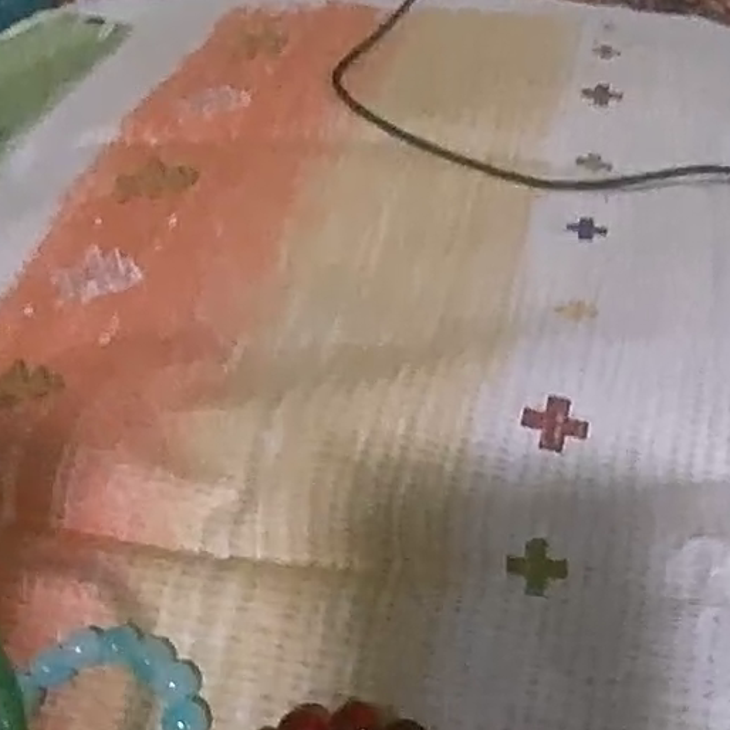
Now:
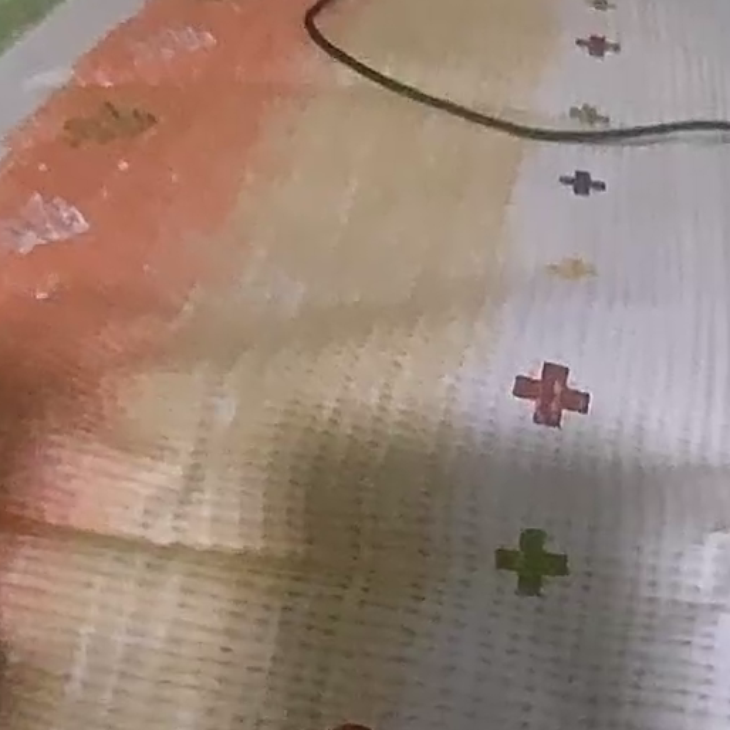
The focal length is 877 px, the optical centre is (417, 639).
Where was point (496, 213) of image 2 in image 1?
[508, 260]
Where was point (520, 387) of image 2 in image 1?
[527, 418]
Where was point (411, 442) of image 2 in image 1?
[433, 467]
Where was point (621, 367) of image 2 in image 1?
[617, 397]
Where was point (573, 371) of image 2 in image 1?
[574, 402]
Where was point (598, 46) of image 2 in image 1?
[603, 94]
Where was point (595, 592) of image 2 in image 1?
[592, 592]
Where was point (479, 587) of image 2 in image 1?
[492, 588]
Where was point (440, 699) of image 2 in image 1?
[459, 683]
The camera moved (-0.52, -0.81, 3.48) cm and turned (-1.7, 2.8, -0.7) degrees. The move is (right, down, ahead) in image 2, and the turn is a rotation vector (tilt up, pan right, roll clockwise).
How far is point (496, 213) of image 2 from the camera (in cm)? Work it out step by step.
Same point in image 1: (508, 260)
Lens distortion: too large to triangulate
Estimated depth ~ 26.2 cm
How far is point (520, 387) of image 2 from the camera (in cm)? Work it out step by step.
Same point in image 1: (527, 418)
Lens distortion: too large to triangulate
Estimated depth ~ 22.4 cm
